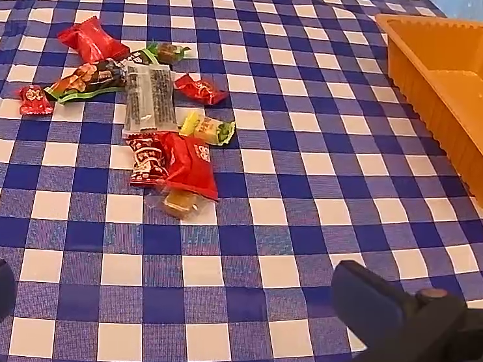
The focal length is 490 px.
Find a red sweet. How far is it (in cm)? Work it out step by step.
Pixel: (203, 91)
Edges: (176, 79), (223, 100)
Span in pixels = √((223 - 176)² + (100 - 79)²) = 51 px
Physical span ≈ 4.9 cm
Depth = focal length × physical span / span in pixels = 490 × 4.9 / 51 = 47.1 cm
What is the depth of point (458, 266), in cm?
34.6
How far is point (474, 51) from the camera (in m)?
0.550
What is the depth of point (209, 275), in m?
0.332
